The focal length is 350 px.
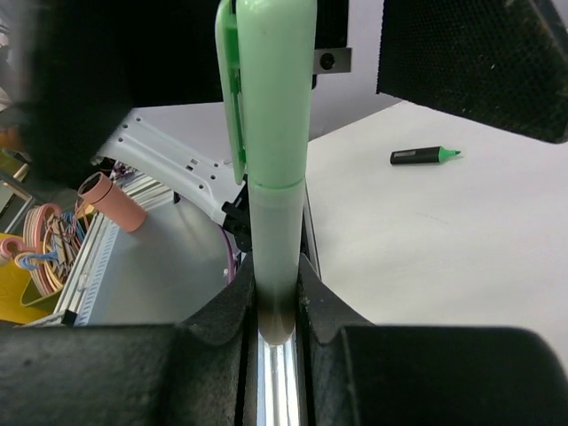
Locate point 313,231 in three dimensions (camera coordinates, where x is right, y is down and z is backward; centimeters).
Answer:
(4.9, 2.7, -53.9)

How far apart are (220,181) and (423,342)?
40.6cm

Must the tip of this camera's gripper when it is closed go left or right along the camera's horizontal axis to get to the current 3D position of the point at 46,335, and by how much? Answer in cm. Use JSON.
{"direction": "left", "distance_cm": 2.2}

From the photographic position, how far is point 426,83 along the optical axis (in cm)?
10.1

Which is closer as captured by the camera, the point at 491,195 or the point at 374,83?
the point at 491,195

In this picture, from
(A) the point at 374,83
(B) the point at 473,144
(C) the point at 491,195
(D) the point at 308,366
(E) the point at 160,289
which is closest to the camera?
(D) the point at 308,366

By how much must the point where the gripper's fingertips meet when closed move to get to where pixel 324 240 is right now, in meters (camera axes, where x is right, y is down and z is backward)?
(0.064, 0.019, -0.368)

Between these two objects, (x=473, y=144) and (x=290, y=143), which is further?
(x=473, y=144)

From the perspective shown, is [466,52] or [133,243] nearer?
[466,52]

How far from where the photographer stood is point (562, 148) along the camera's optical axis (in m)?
0.43

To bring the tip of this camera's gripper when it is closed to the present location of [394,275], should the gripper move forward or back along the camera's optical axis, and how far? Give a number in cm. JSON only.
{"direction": "forward", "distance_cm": 28.5}

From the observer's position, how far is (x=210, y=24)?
11.3cm

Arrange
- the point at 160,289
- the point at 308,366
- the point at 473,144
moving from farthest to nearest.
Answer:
the point at 160,289 > the point at 473,144 > the point at 308,366

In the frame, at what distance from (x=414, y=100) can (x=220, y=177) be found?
34.1cm

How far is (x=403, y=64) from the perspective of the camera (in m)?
0.11

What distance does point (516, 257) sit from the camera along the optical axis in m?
0.38

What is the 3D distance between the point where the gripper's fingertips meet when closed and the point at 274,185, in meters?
0.08

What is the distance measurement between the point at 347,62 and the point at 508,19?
0.07 meters

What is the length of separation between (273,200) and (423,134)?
1.783 feet

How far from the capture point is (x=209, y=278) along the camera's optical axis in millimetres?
578

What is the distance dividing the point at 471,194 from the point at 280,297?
42.7cm

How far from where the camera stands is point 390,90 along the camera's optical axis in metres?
0.12

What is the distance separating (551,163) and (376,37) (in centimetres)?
34.7

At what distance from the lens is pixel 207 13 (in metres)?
0.11

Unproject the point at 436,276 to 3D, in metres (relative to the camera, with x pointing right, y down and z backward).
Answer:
(0.182, 0.074, -0.409)

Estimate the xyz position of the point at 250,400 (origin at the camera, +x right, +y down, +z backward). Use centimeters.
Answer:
(-0.7, 4.3, -8.0)

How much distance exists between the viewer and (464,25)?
0.275 feet
